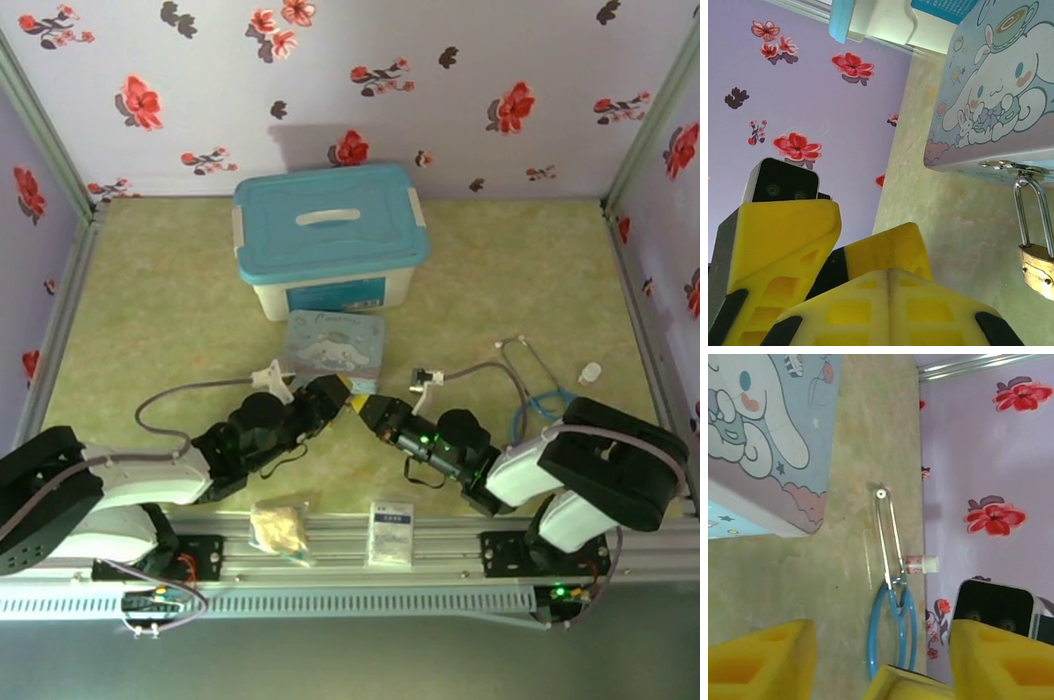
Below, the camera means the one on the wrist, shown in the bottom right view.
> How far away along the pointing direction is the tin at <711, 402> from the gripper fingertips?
The tin at <711, 402>: 4.8 cm.
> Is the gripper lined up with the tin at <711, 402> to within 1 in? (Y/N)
N
